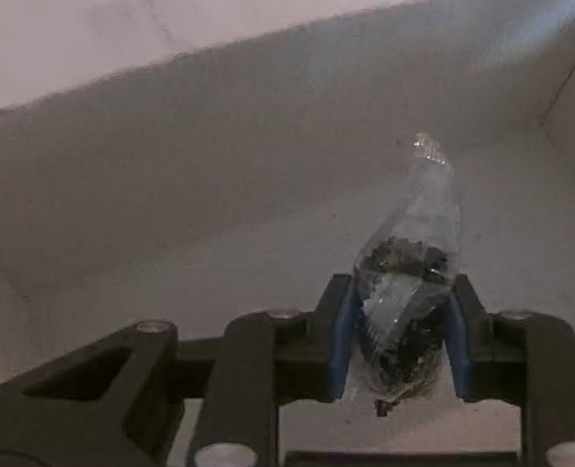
what is distance of the open box located at column 273, row 92 to the camera
(Unit: mm)
Answer:
200
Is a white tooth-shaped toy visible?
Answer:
No
How far away from the viewer does pixel column 181, row 177 sit (mm)?
Answer:
222
Measure the small plastic bag located at column 413, row 268 to pixel column 404, row 93, straight line. (Unit: mm)
Answer:
123
Is pixel column 186, row 278 more than 500mm from where the picture was taken?
Answer:
No
